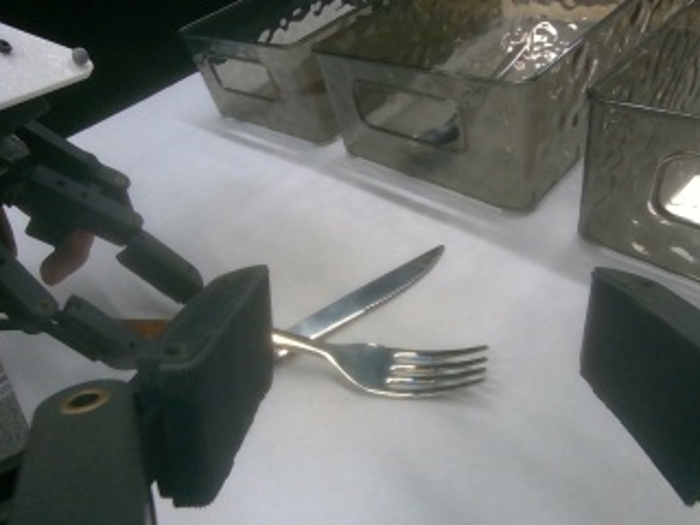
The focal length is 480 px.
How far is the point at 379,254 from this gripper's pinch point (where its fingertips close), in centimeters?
15.1

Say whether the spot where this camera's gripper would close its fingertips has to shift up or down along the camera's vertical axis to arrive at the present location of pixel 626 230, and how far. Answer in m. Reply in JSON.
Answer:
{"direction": "up", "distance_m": 0.023}

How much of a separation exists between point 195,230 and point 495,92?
210 millimetres

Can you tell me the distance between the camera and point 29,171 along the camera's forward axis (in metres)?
0.214

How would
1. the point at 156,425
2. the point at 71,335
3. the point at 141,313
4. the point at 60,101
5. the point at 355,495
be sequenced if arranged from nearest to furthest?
the point at 156,425 → the point at 355,495 → the point at 71,335 → the point at 141,313 → the point at 60,101

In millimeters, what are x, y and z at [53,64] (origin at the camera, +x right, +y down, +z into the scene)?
(-109, -73, 182)

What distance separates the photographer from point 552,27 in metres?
0.414

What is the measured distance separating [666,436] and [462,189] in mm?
211

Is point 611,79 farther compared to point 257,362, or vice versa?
point 611,79

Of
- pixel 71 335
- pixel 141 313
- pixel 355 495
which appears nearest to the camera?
pixel 355 495

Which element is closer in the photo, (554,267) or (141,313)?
(554,267)

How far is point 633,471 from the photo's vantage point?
154 mm

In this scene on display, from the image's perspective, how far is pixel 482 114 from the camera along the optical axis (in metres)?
0.226

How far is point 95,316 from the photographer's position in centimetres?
20.4

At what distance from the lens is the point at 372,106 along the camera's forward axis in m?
0.287

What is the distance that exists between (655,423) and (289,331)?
0.575 feet

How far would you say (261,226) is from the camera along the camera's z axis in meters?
0.308

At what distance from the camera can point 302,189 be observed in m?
0.328

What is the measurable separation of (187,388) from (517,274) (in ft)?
0.629

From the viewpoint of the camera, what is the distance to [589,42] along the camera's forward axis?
225mm

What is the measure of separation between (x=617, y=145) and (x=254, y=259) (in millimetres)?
199

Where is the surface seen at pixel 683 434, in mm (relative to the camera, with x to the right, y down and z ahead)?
(52, 27, 70)

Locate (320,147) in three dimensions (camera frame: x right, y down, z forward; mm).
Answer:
(-22, -86, 361)

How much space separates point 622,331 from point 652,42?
0.620 feet

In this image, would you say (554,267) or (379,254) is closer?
(554,267)

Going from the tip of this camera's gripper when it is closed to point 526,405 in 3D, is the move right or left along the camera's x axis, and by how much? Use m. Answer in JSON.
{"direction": "right", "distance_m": 0.052}

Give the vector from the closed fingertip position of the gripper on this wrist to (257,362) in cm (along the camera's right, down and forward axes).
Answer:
(-3.4, 1.0, -2.1)
